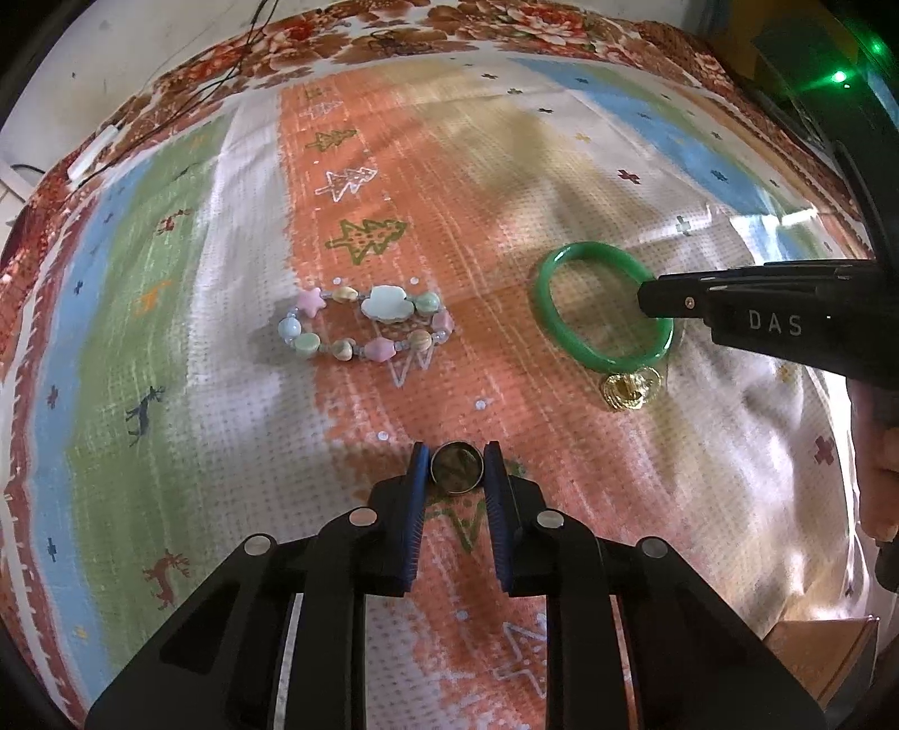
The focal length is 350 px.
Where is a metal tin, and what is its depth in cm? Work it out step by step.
Position in the image: (457, 465)
Edges: (457, 441), (457, 495)
Span in pixels = 495 - 441 = 54 px
True span ≈ 2.0 cm
Depth = focal length * true span / span in pixels = 350 * 2.0 / 54 = 13.0 cm
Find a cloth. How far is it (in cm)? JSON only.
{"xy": [416, 145], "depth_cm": 20.6}
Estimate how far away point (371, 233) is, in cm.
16.7
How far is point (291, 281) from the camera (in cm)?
15.2
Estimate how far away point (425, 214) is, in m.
0.174
